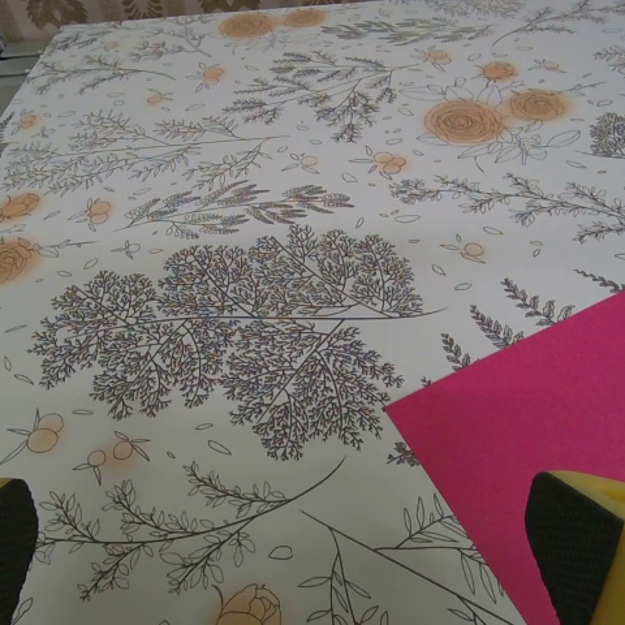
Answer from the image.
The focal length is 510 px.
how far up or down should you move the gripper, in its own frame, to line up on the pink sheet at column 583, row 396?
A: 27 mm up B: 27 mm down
B
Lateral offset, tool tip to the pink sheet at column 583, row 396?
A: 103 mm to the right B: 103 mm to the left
A
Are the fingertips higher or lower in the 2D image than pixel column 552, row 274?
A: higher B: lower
B
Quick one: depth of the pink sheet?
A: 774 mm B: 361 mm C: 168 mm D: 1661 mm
C
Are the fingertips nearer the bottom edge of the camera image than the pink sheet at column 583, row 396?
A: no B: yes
B
